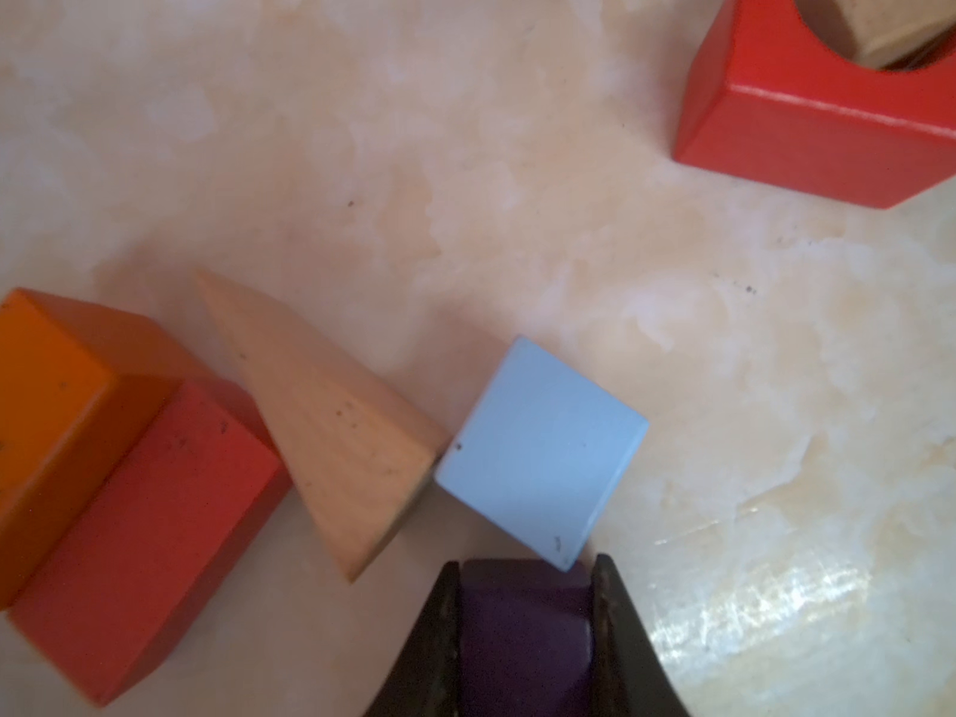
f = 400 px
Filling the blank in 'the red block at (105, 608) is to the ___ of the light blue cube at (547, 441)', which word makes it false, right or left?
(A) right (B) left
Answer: A
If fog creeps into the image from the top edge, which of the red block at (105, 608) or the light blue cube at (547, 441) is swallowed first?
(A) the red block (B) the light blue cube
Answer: B
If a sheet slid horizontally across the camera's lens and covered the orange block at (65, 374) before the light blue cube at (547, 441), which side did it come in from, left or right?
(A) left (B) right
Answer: A
